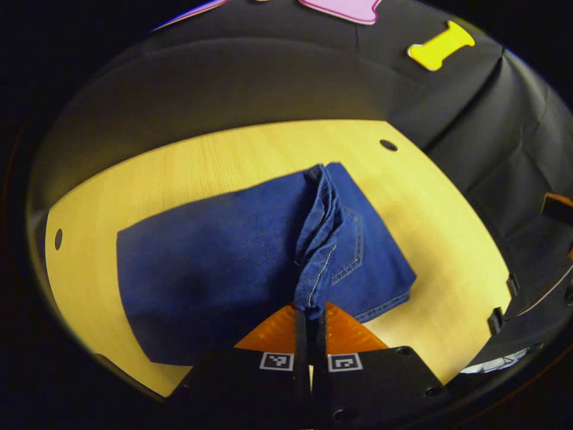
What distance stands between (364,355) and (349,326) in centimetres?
3.9

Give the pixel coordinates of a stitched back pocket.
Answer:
(353, 245)

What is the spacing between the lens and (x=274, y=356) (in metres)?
0.07

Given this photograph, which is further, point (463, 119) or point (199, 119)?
point (463, 119)

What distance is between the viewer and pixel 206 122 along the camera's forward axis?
12.43 inches

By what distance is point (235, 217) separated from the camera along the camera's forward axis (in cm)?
22.4

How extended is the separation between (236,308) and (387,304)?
17.9cm

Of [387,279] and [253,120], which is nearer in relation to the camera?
[387,279]

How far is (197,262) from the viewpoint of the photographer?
188 millimetres

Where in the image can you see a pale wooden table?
[183, 161]

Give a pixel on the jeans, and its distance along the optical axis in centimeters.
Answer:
(213, 269), 18.7 centimeters

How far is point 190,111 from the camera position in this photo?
26.7 cm

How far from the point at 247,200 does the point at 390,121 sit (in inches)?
21.70

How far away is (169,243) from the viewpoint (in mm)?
196

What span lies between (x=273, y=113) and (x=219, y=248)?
12.87 inches

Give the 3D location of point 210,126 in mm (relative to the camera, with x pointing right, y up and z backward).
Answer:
(-161, 200, -334)

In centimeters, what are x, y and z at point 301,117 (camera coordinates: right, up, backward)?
(2.6, 26.0, -40.1)

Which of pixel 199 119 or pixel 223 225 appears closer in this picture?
pixel 223 225

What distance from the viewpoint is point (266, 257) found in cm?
20.0

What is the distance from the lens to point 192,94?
0.23 metres
